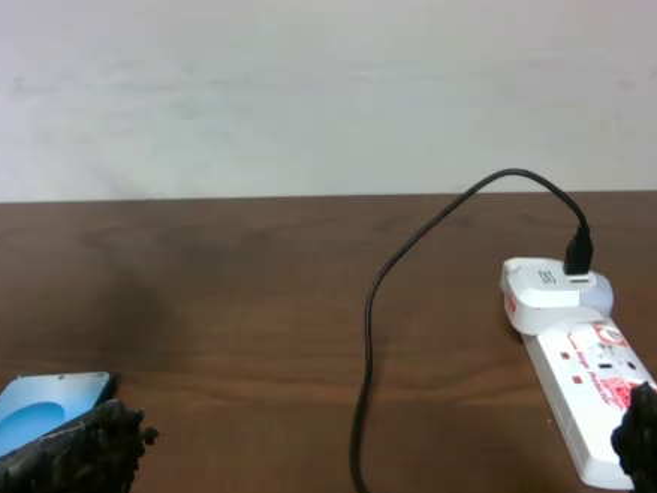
If a laser pointer's dot moved from the white adapter to the phone on a screen displaying this picture, would it travel right or left? -> Left
Which direction, left or right from the camera's perspective, does the white adapter travel if someone pushes it directly toward the phone? -> Left
